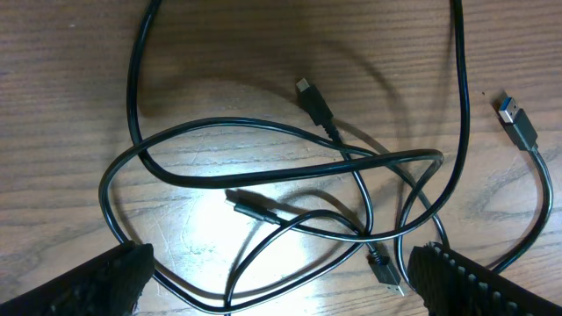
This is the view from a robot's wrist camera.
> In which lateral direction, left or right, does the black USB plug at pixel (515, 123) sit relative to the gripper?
right
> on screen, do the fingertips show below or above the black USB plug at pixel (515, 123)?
below
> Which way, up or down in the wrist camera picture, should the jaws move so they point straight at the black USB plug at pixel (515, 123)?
up
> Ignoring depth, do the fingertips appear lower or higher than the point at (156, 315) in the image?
higher
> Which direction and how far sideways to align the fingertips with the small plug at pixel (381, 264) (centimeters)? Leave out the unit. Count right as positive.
+6.8
